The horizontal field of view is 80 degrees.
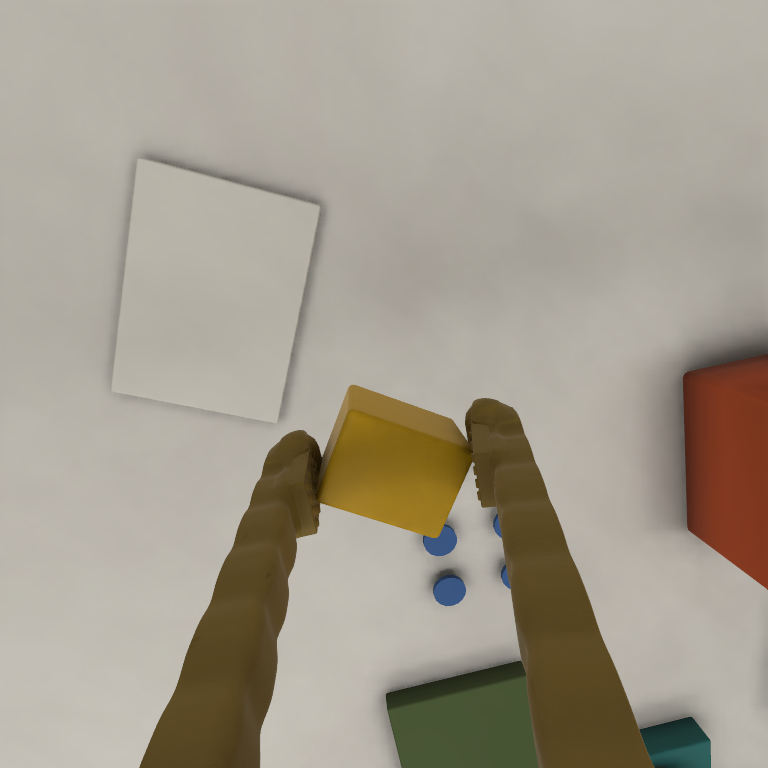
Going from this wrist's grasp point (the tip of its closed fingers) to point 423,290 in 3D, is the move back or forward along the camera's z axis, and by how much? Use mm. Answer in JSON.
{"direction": "forward", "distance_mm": 168}

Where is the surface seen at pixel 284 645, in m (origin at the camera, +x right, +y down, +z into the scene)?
(-0.087, 0.229, 0.402)

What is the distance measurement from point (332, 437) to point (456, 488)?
0.046 metres

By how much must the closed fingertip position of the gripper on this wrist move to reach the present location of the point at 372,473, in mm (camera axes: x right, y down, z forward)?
(-7, 4, -28)

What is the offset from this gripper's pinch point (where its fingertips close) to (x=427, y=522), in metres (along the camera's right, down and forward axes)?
(0.010, 0.021, -0.023)

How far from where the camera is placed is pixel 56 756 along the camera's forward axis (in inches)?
16.05

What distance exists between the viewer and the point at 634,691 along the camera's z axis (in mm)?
452

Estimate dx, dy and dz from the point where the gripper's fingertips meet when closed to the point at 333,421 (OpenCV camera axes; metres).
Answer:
(-0.043, 0.005, 0.185)

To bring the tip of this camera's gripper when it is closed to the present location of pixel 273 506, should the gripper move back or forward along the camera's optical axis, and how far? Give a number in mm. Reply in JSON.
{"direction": "back", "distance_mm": 44}

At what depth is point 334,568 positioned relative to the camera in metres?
0.388

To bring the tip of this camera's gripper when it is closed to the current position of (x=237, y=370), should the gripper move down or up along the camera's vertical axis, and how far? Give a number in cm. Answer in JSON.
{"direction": "up", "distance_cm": 3.4}

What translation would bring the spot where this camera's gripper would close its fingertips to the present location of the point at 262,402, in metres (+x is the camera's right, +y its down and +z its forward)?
(-0.094, -0.010, 0.168)

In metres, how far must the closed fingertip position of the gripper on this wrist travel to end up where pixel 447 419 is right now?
0.023

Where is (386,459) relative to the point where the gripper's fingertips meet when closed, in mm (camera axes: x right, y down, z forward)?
(-3, -1, -29)

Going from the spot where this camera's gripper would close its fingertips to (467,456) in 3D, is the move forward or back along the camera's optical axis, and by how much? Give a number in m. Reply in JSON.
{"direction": "back", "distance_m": 0.027}

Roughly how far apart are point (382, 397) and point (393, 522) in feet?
0.145

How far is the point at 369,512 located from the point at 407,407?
0.041 meters

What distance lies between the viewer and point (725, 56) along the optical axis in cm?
32.0

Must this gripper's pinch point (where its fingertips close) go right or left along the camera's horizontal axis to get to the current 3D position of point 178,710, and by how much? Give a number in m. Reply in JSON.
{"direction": "left", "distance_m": 0.035}

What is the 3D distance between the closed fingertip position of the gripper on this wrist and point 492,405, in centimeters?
4.0
